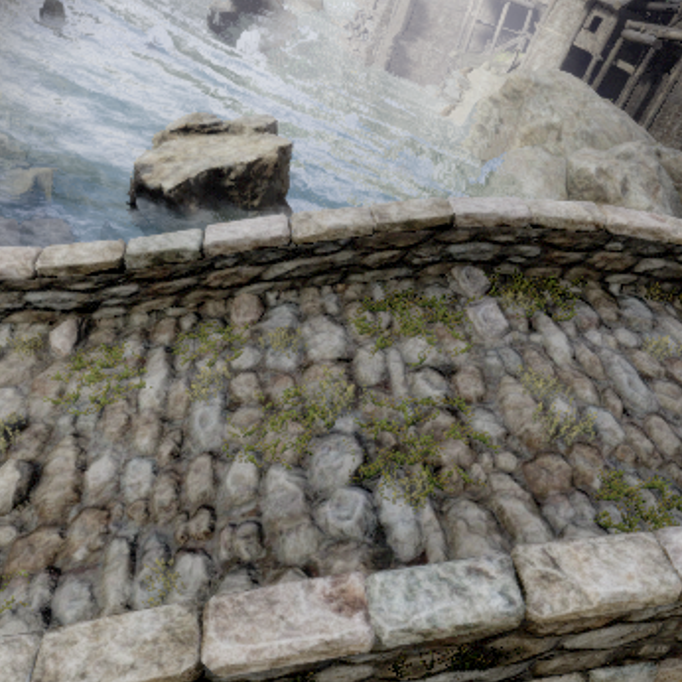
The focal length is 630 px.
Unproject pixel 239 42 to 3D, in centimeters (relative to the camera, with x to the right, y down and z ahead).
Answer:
(-466, -1397, 3185)

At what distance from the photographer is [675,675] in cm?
320

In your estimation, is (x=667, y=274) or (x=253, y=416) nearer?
(x=253, y=416)

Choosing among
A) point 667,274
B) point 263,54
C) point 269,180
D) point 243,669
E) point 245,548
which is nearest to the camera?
point 243,669

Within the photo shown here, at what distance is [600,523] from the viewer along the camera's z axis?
12.2 ft

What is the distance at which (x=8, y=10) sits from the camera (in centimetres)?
1966

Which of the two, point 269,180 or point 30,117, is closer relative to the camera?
point 269,180

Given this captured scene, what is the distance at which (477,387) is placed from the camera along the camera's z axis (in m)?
4.78

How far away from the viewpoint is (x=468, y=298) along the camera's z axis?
570cm

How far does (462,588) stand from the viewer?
107 inches

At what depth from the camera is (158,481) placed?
14.2 feet

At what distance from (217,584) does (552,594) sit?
1.95 meters

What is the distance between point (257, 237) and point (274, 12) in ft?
120

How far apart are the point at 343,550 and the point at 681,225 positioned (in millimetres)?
4639

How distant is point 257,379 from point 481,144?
98.0 ft

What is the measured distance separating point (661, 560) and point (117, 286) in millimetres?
4843

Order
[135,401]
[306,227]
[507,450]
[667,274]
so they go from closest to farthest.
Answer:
[507,450]
[135,401]
[306,227]
[667,274]

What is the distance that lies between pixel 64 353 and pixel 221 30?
33.5 m

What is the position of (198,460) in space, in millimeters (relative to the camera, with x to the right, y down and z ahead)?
(-986, 853, 4444)

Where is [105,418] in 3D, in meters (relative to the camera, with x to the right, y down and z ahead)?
(-1.78, 0.62, 4.93)

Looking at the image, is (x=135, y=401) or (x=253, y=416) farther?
(x=135, y=401)

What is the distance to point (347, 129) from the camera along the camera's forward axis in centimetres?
2761

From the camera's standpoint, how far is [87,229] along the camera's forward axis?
12640 millimetres
